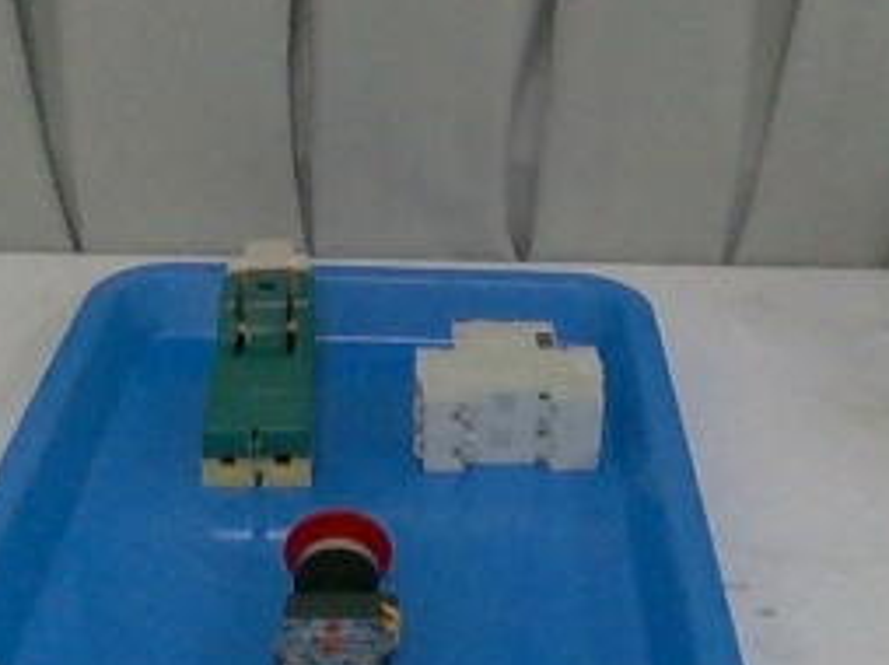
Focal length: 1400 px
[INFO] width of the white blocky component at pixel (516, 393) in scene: 76 mm
